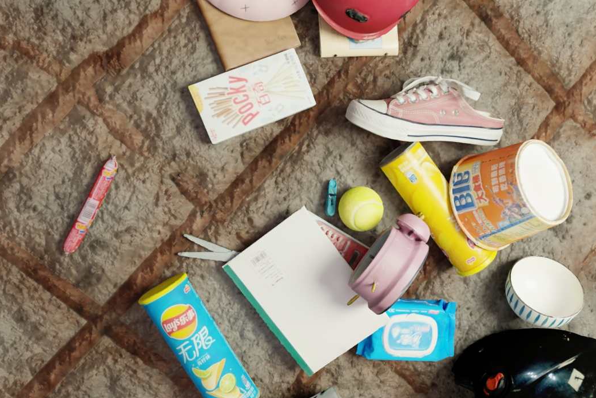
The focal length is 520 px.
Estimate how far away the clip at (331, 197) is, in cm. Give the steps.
Endpoints: (332, 178), (329, 216)
Physical size ≈ 5.6 cm
Apparent size = √((332 - 329)² + (216 - 178)²) = 38 px
Distance from the camera = focal length × physical size / apparent size = 520 × 5.6 / 38 = 76.6 cm
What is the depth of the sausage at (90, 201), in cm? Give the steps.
Endpoints: (115, 157), (67, 253)
Physical size ≈ 14.7 cm
Apparent size = √((115 - 67)² + (253 - 157)²) = 107 px
Distance from the camera = focal length × physical size / apparent size = 520 × 14.7 / 107 = 71.4 cm
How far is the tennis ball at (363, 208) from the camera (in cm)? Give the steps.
Endpoints: (337, 208), (383, 208)
Physical size ≈ 6.7 cm
Apparent size = 383 - 337 = 46 px
Distance from the camera = focal length × physical size / apparent size = 520 × 6.7 / 46 = 75.7 cm
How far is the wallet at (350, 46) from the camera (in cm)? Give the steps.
Endpoints: (319, 36), (397, 34)
Physical size ≈ 11.3 cm
Apparent size = √((397 - 319)² + (36 - 34)²) = 78 px
Distance from the camera = focal length × physical size / apparent size = 520 × 11.3 / 78 = 75.3 cm
